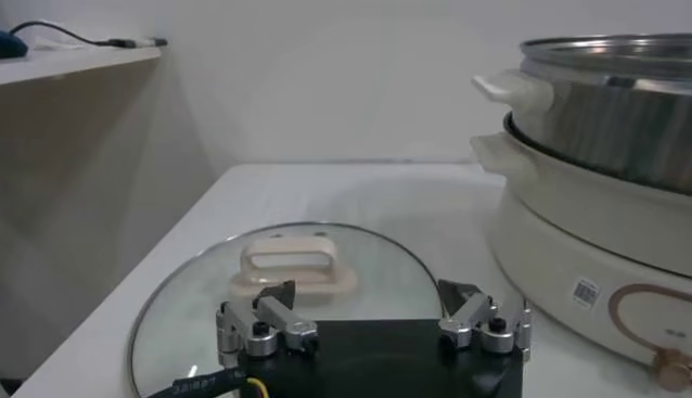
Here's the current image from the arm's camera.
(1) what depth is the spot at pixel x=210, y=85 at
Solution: About 0.616 m from the camera.
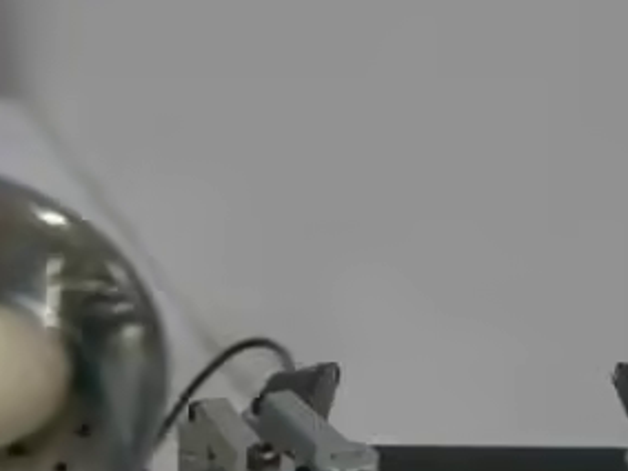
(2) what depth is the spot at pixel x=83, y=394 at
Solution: About 0.414 m from the camera.
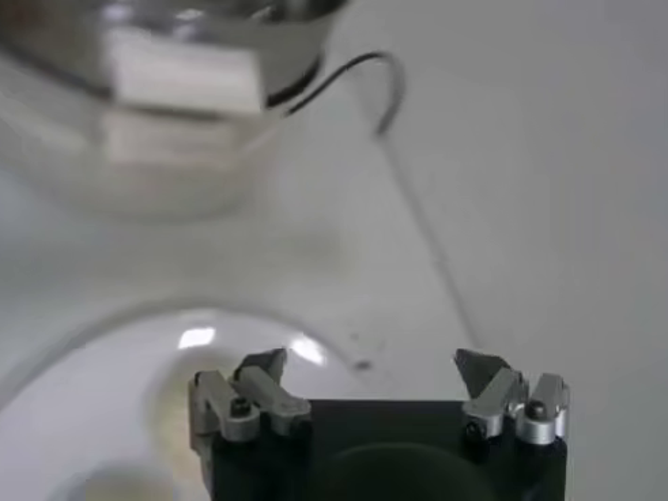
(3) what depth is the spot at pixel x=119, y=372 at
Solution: About 0.331 m from the camera.
